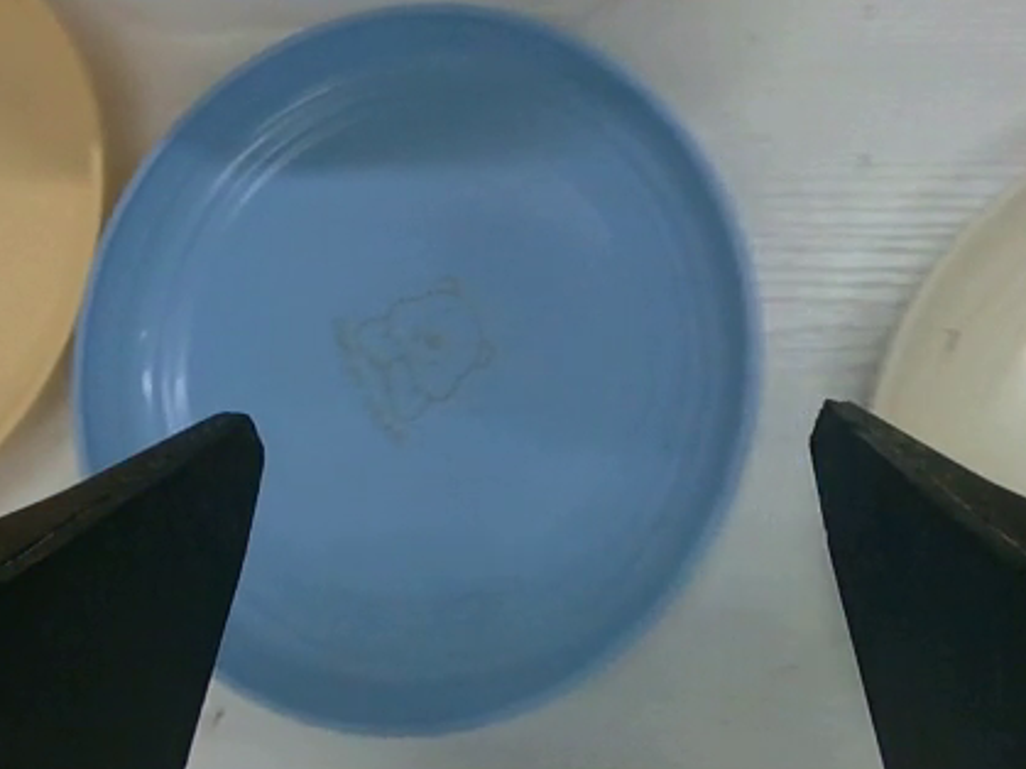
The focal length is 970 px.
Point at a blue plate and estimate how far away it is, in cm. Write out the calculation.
Location: (429, 246)
Edge pixels: (238, 69), (616, 653)
Size in pixels = √((616 - 238)² + (653 - 69)²) = 696 px
Real size ≈ 19.9 cm
Distance = focal length · real size / size in pixels = 970 · 19.9 / 696 = 27.7 cm
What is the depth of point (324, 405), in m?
0.290
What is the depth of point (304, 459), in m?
0.288
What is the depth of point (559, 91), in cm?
28.0
